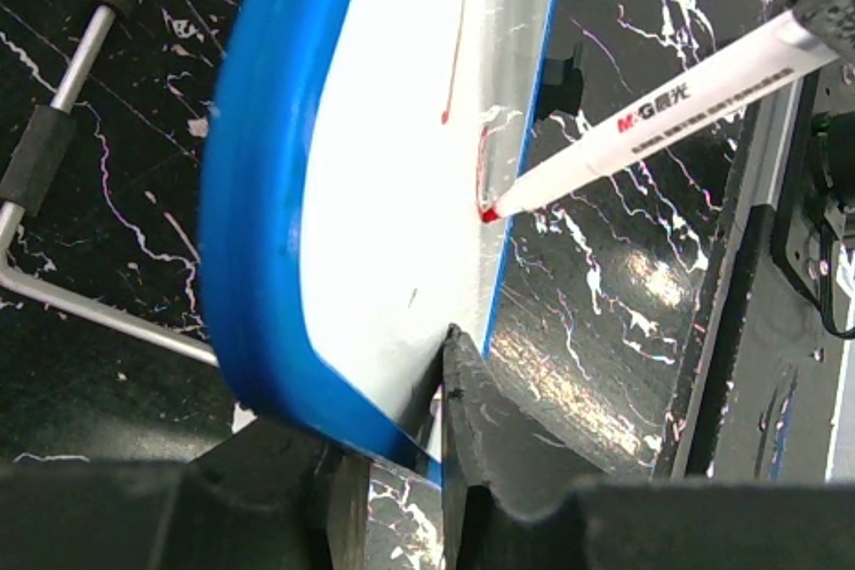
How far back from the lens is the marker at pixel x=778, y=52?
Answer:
115 millimetres
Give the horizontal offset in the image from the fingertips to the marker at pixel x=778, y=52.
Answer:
right: 61 millimetres
